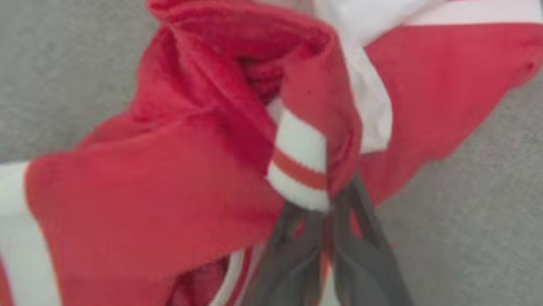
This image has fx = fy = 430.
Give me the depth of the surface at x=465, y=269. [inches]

about 6.0 inches

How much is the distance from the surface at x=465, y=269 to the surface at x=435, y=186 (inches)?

about 1.3 inches

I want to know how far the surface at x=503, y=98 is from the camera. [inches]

about 6.5 inches

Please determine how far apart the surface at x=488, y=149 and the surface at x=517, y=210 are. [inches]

about 1.0 inches

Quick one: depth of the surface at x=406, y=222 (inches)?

about 6.3 inches

